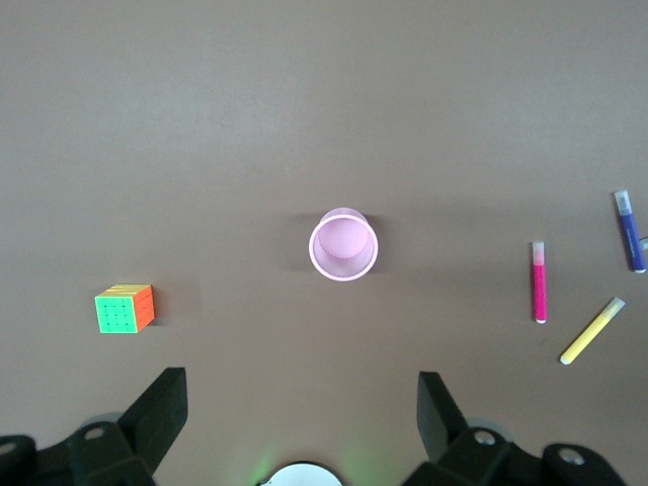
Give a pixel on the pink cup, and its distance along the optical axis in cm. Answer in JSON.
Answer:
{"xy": [343, 244], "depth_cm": 60.1}

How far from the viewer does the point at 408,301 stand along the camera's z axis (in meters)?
0.628

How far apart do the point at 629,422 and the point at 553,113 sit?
1.738ft

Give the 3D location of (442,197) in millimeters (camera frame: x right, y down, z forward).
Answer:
(174, -74, 589)

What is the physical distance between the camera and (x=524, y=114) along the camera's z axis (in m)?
0.557

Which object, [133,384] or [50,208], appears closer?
[50,208]

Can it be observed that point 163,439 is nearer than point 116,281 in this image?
Yes

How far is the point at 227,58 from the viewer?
0.560 metres

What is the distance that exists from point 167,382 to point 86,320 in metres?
0.641

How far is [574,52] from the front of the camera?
21.07 inches

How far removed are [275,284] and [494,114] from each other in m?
0.414

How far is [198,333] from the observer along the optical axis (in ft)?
2.163

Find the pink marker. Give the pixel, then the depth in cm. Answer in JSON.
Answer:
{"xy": [539, 282], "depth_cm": 60.2}

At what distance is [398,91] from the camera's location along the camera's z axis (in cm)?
55.9

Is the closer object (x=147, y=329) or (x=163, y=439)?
(x=163, y=439)

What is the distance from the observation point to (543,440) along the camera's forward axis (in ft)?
2.204

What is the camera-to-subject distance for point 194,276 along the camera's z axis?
2.091ft

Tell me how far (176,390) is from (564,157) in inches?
24.10

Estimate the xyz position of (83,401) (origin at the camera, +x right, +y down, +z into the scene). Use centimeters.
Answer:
(-43.9, 27.8, 70.2)
